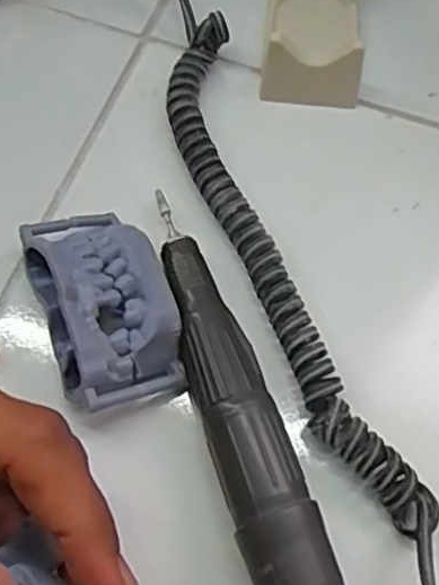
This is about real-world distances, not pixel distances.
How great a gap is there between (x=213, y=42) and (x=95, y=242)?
4.68 inches

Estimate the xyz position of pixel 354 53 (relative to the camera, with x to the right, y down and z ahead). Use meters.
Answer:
(0.063, -0.110, 0.325)

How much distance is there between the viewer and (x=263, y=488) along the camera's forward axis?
0.255m

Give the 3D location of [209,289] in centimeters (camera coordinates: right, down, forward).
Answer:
(-0.4, -0.2, 29.0)

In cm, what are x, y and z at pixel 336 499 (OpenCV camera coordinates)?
(4.3, 7.4, 28.1)

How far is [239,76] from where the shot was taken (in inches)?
13.65

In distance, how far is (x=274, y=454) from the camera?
26.1 cm

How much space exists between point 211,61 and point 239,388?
16.4 centimetres

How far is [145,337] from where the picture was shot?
10.94 inches

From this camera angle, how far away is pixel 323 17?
357mm

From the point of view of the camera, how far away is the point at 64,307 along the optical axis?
26.8 centimetres

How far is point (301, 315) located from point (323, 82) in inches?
4.66

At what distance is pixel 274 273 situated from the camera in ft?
0.976

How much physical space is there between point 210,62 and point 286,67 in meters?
0.039

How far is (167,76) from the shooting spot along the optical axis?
0.338m

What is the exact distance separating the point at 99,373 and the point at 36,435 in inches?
2.57

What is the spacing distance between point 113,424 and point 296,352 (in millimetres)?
74

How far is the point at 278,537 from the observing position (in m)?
0.248

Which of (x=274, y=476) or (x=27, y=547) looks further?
(x=274, y=476)
